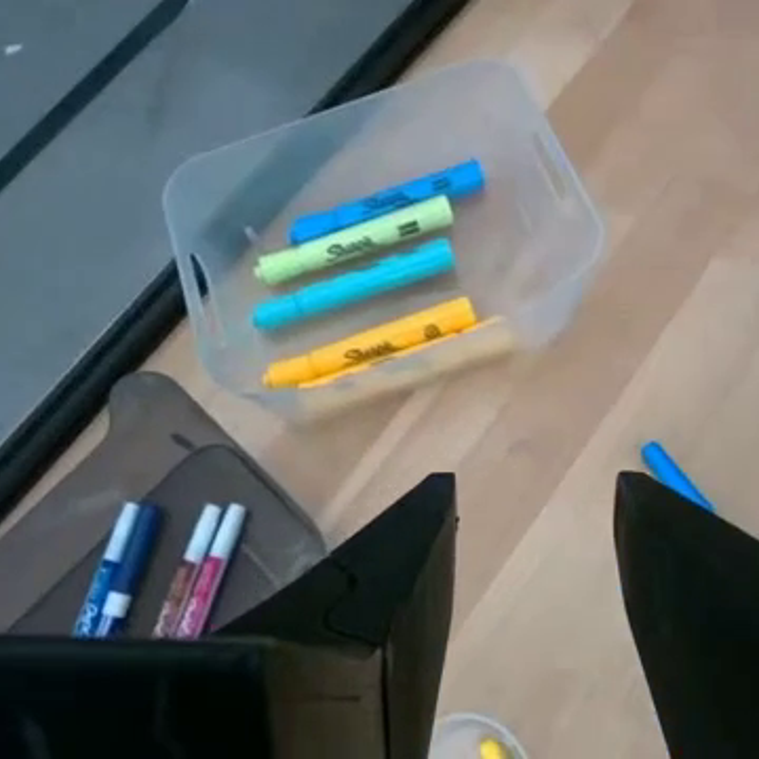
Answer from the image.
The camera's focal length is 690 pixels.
> What's the planar correction from the current tool axis to the smoky container @ 163,570? Answer in a sentence.
That's 164 mm left and 158 mm down.
> Along the gripper's pointing direction, how far is the fingertip plane from the smoky container @ 163,570? Tell me briefly.
The smoky container @ 163,570: 207 mm.
